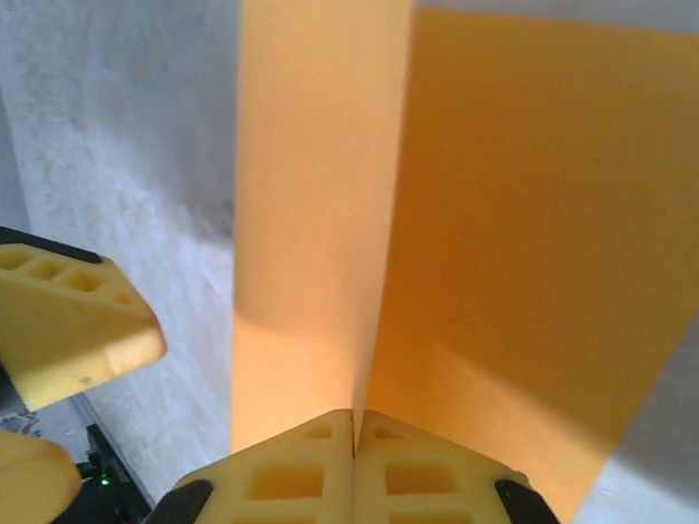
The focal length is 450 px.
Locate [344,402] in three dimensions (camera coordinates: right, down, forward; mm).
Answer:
(-2, 46, 145)

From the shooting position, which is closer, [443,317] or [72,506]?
[443,317]

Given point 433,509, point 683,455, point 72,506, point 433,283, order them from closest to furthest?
point 433,509
point 683,455
point 433,283
point 72,506

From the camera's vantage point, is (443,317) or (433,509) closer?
(433,509)

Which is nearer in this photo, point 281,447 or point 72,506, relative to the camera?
point 281,447

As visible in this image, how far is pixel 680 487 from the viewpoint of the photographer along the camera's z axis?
79 mm

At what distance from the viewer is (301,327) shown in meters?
0.154

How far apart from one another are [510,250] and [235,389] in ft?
0.496

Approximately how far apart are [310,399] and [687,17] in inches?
5.64

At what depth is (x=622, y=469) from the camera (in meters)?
0.086

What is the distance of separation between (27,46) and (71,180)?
123mm

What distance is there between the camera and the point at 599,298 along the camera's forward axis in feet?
0.271

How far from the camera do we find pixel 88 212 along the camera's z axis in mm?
333

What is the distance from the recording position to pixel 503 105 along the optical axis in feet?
0.290

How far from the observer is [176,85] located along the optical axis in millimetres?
187

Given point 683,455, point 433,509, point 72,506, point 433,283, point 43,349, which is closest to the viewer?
point 433,509

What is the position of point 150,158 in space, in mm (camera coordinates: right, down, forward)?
(-101, -53, 225)

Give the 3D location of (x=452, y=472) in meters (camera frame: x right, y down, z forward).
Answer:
(0.016, 0.032, 0.067)

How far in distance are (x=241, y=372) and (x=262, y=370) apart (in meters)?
0.017

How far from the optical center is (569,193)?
8.3 cm

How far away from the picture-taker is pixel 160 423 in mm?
312

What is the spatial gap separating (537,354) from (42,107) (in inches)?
17.19
